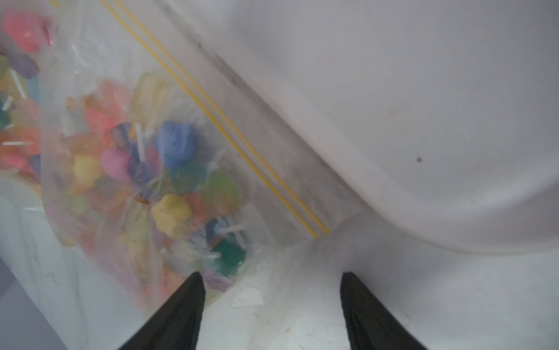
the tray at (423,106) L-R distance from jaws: 2 in to the right.
